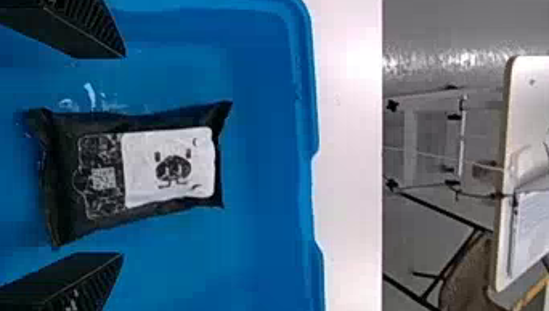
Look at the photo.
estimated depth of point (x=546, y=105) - 0.965 m
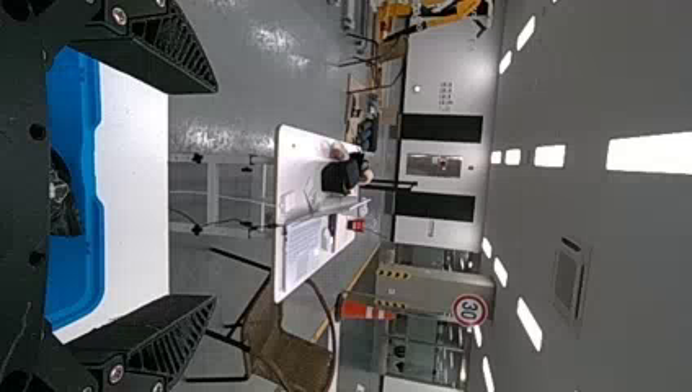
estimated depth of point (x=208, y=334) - 1.513 m
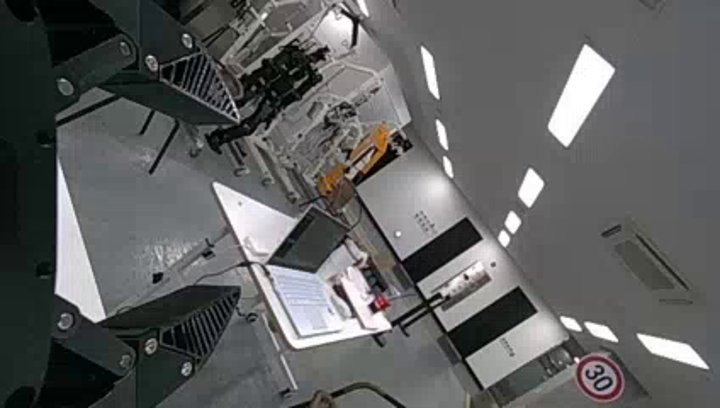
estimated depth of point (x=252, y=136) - 4.542 m
